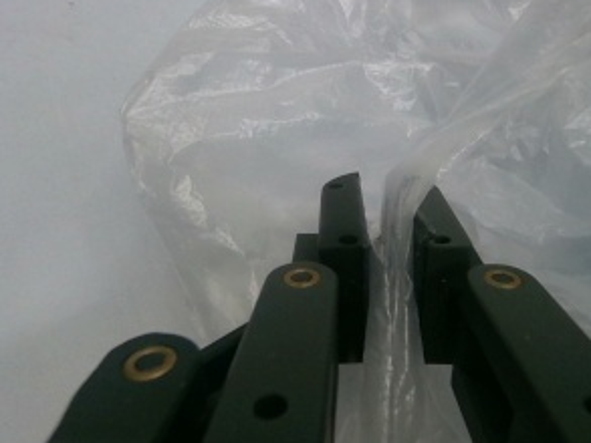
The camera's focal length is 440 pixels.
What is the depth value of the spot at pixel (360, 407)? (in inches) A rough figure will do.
3 inches.
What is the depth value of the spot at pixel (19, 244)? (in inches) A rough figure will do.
4 inches.
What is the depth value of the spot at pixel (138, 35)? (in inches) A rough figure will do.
6 inches.
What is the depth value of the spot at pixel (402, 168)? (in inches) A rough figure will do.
5 inches.
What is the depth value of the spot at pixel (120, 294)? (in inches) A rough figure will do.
4 inches.
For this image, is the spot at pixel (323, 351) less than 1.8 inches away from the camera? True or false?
False.
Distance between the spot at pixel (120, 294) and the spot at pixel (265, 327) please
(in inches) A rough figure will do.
2 inches.
